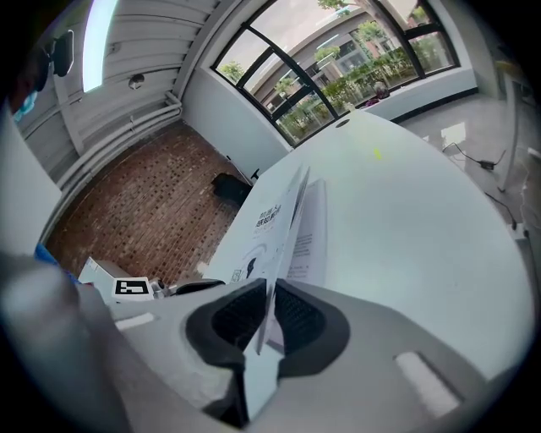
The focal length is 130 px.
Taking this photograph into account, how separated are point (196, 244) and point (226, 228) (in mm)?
564

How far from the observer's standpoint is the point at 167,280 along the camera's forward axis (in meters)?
1.305

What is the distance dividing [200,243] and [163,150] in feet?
5.563

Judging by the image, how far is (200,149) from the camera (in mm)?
2117

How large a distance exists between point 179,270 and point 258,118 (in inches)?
101.01

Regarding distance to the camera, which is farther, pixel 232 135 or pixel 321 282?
pixel 232 135

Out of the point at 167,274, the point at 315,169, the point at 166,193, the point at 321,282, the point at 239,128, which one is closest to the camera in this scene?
the point at 321,282

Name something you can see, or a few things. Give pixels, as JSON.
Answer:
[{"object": "cover", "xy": [273, 222]}, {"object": "printed page", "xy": [314, 233]}]

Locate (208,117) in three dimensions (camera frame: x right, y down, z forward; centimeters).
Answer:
(-115.7, -184.5, 186.0)

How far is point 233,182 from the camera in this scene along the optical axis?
6.843ft

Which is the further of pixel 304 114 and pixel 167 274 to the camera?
pixel 304 114

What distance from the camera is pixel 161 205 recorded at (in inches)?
58.41

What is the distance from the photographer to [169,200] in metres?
1.582

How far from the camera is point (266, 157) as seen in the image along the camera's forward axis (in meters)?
2.275

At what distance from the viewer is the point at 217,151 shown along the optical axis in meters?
2.376

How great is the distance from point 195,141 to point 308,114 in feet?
6.974

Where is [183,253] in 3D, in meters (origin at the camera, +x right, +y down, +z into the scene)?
(-1.234, 0.507, 1.548)

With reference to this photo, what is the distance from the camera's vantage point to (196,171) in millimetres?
1980
